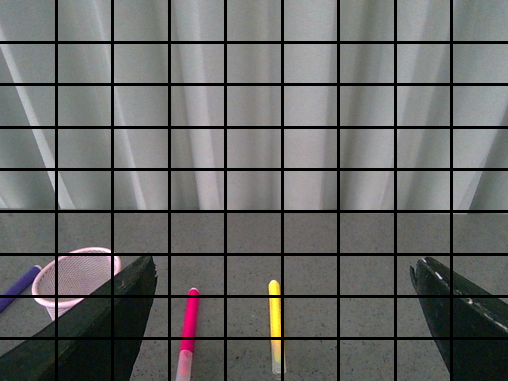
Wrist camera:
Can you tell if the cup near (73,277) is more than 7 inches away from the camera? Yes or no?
Yes.

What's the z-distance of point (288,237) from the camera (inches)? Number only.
23

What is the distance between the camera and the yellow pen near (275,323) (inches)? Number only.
16

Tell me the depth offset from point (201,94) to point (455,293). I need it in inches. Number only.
-17

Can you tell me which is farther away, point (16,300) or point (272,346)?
point (16,300)

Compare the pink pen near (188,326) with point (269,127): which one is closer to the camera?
pink pen near (188,326)

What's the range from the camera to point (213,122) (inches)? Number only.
21

